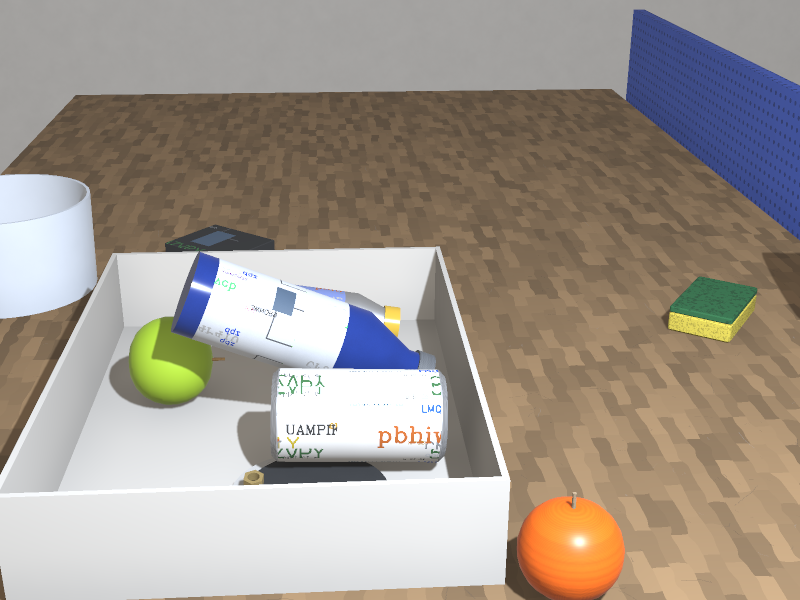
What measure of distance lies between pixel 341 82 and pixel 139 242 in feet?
8.38

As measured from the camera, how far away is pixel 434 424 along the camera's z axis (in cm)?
73.5

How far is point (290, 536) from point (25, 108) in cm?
326.3

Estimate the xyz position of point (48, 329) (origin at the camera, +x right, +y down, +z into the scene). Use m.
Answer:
(-0.329, 0.028, 1.002)

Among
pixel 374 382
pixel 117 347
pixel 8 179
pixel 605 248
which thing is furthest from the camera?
pixel 605 248

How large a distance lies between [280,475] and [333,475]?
0.04 meters

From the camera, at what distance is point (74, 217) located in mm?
1040

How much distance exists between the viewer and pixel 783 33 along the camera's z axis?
12.553 feet

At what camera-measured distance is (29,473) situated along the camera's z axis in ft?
2.22

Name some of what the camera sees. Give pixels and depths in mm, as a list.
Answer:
- bottle (284,322): 770 mm
- sponge (712,309): 990 mm

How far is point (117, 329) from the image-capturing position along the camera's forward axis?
96.9 cm

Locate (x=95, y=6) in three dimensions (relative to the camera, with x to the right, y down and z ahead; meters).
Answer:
(-0.990, -0.954, 3.478)

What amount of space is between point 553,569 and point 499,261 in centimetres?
59.2

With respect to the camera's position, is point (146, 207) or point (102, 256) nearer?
point (102, 256)

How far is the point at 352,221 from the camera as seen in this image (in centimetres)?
129.5

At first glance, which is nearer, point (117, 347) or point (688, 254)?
point (117, 347)

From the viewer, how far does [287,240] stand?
1.23m

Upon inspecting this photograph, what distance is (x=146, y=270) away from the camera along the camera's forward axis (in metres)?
0.98
